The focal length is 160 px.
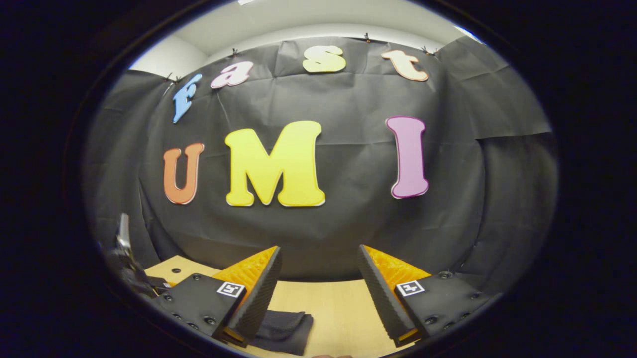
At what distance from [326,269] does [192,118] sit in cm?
102.1

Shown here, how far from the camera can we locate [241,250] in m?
0.524

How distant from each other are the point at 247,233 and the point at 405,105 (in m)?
0.807

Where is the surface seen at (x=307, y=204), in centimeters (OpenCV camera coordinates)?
(-3.6, 7.8, 49.8)

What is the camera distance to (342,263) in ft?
1.714

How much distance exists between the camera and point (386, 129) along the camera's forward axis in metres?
0.471

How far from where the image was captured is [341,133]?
19.69 inches

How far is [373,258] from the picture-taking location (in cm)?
11.4

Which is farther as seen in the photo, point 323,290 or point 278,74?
point 278,74

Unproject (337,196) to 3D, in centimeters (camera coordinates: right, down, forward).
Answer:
(5.5, 4.9, 48.9)

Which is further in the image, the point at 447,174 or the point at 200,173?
the point at 200,173

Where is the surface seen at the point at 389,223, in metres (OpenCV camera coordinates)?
(0.233, 0.154, 0.479)

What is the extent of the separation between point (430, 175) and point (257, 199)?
23.85 inches

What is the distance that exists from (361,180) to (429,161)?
0.843ft

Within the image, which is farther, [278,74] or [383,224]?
[278,74]

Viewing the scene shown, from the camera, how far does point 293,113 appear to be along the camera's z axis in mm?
526

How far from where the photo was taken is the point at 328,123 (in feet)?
1.673

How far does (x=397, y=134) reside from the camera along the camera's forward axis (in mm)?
424

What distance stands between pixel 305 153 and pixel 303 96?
274 mm

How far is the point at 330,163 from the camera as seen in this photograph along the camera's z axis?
19.49 inches

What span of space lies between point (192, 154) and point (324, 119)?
1.986ft
